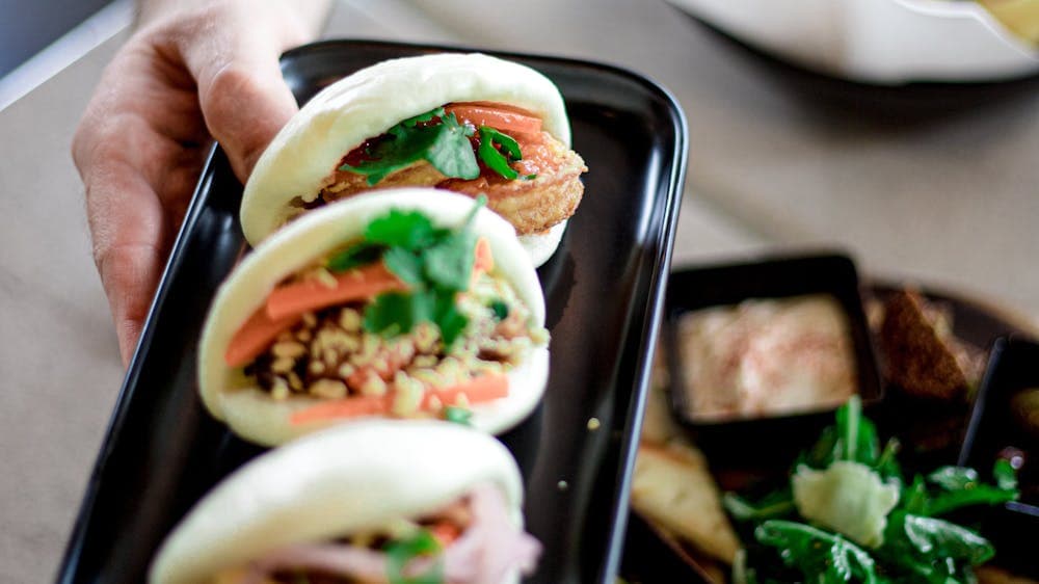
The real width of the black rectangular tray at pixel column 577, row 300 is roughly 6.7 inches.
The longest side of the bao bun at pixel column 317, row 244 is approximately 3.6 inches.
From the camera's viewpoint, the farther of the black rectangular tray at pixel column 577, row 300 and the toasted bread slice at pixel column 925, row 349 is the toasted bread slice.
